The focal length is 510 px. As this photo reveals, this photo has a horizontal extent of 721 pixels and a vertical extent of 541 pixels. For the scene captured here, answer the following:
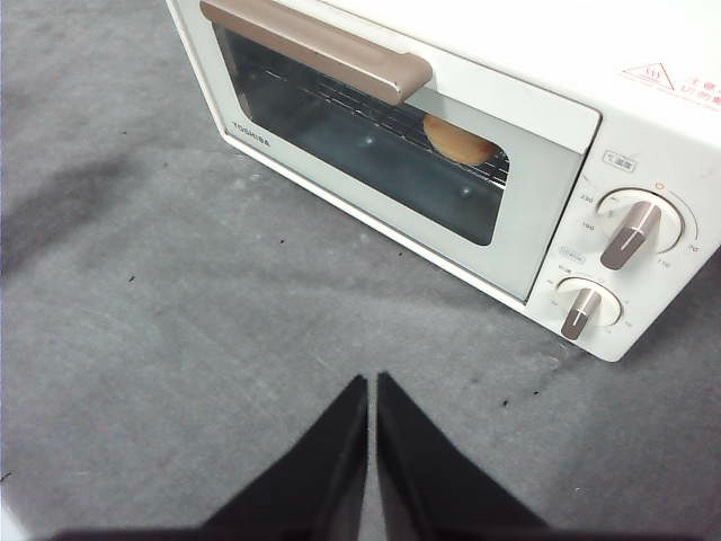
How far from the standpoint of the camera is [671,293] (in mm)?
248

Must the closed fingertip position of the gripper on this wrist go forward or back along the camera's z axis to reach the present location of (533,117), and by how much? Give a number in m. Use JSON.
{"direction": "forward", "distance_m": 0.103}

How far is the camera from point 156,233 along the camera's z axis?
442 millimetres

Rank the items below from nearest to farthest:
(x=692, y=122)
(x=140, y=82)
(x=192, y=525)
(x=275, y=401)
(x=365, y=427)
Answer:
1. (x=365, y=427)
2. (x=692, y=122)
3. (x=192, y=525)
4. (x=275, y=401)
5. (x=140, y=82)

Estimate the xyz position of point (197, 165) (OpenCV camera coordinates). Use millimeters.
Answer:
(-163, -99, 485)

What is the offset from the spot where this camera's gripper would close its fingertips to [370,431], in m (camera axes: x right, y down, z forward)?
(-0.001, 0.079, 0.217)

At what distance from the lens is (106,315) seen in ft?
1.316

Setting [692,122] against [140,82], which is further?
[140,82]

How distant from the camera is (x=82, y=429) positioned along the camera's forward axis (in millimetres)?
352

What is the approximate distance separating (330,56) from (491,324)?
222mm

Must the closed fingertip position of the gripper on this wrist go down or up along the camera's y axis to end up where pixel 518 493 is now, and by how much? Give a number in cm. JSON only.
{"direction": "down", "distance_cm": 10.9}

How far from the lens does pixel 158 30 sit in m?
0.611

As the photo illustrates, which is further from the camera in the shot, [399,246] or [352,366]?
[399,246]

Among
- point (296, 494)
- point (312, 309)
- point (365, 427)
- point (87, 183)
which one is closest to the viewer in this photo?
point (296, 494)

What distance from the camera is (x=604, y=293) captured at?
27.8cm

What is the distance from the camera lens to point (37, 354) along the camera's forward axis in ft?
1.265

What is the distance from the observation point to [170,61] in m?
0.576

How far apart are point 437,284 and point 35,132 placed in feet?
1.458

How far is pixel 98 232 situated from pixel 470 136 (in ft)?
1.097

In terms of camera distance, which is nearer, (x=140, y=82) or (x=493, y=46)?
(x=493, y=46)

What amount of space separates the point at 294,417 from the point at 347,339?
0.067 meters

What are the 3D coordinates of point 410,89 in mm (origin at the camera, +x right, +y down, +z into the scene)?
(19, -84, 237)

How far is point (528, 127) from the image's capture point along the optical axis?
0.232m

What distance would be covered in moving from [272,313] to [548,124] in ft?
0.817

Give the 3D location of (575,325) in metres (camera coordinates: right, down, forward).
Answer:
(0.115, 0.031, 0.285)

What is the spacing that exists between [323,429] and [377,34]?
0.704ft

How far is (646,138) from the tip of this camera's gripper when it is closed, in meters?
0.154
